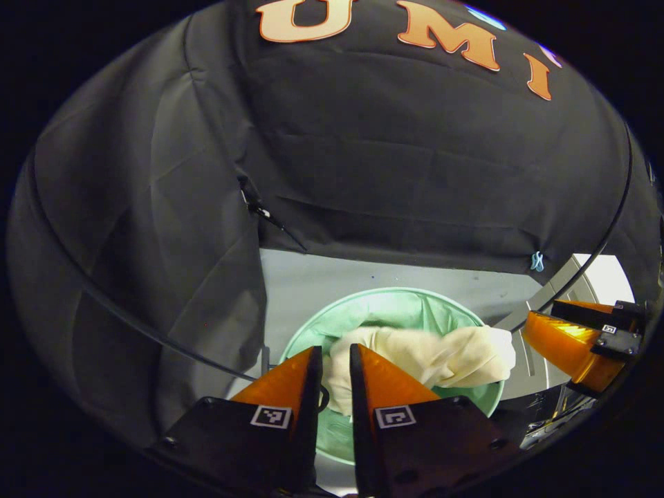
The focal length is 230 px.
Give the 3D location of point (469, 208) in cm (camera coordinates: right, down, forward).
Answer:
(53.7, -18.2, 73.5)

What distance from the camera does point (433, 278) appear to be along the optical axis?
105.0 cm

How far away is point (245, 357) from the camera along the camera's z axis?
0.827 meters

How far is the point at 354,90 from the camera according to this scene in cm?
44.9

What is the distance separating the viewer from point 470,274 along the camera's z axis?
1039 mm

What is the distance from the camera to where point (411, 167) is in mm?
632

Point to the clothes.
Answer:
(429, 353)

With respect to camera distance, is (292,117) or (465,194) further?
(465,194)

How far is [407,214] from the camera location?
807 mm

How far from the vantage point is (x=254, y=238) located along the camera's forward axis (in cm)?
82.9

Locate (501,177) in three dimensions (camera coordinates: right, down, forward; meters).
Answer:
(0.610, -0.298, 0.587)

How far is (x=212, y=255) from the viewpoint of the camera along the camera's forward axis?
64.1 centimetres

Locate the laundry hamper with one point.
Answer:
[388, 308]

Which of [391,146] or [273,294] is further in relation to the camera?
[273,294]

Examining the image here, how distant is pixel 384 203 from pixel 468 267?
671 mm

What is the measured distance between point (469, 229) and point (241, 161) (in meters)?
0.961

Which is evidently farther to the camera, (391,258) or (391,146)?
(391,258)

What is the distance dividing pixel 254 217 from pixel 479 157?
847mm

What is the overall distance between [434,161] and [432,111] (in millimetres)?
191
